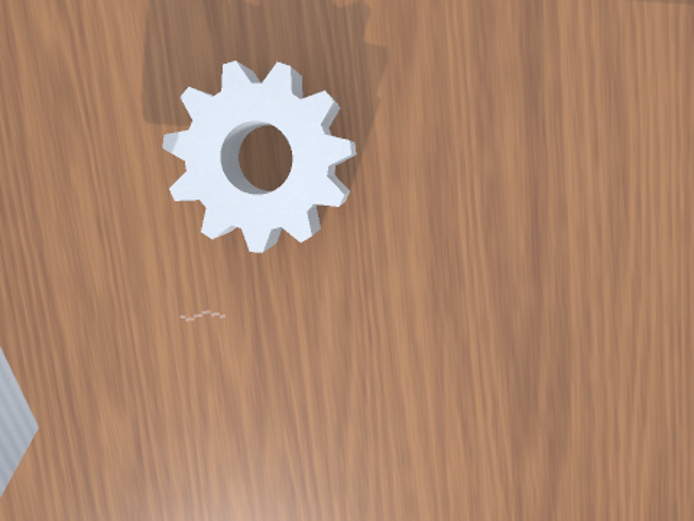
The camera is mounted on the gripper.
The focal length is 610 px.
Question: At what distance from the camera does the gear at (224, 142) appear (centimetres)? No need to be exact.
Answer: About 12 centimetres.

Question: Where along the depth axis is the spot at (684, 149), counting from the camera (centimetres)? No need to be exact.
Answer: About 12 centimetres.

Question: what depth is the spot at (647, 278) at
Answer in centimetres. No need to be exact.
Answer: About 13 centimetres.

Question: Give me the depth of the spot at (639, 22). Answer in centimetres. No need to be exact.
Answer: About 12 centimetres.

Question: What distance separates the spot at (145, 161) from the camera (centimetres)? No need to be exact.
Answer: About 13 centimetres.

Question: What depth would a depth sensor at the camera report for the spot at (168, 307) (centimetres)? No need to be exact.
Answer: About 14 centimetres.

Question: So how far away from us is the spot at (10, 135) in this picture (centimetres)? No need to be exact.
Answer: About 13 centimetres.

